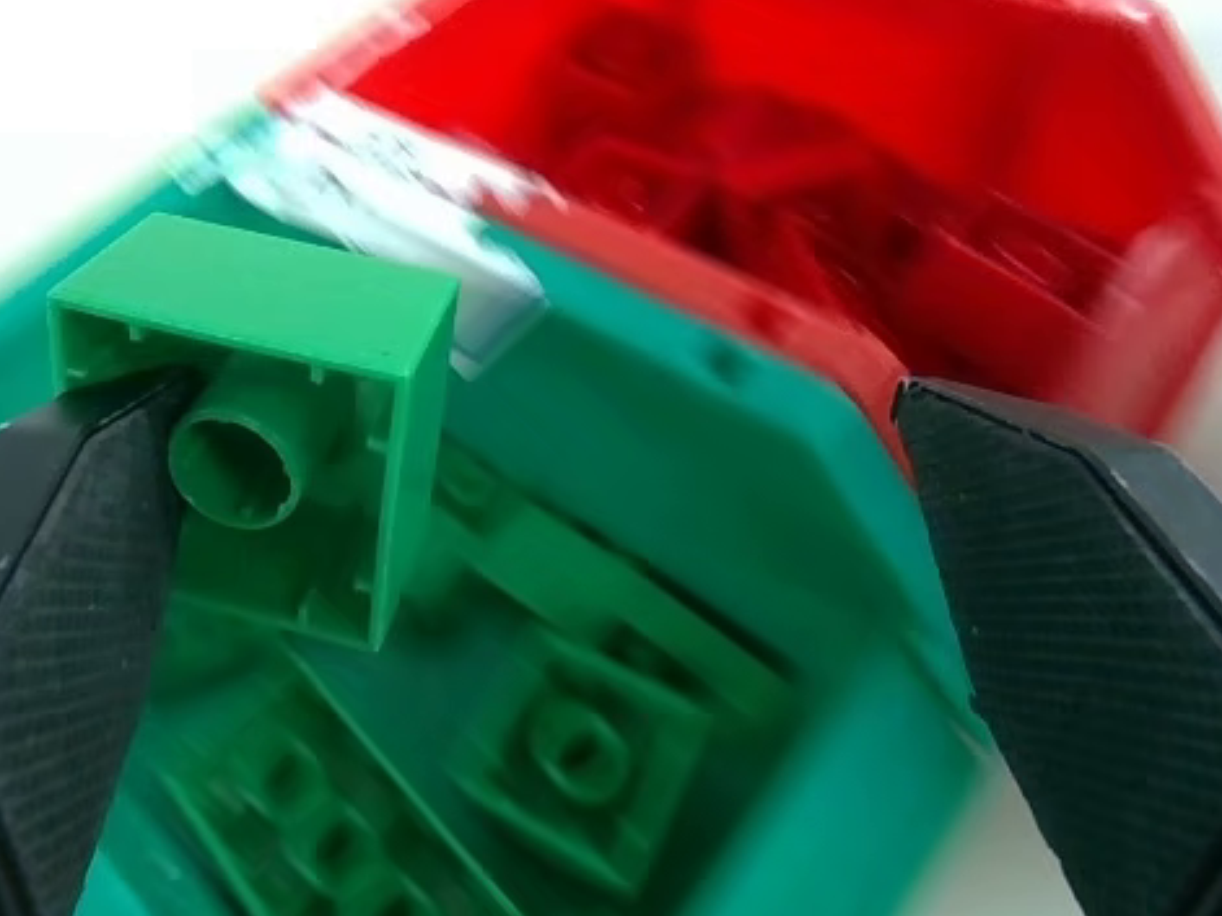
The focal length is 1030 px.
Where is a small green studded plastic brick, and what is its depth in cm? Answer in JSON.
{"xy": [341, 865], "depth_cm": 15.7}
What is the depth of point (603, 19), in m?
0.253
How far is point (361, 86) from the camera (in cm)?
21.8
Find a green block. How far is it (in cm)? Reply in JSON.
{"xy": [307, 442], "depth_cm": 9.5}
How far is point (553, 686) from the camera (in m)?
0.173
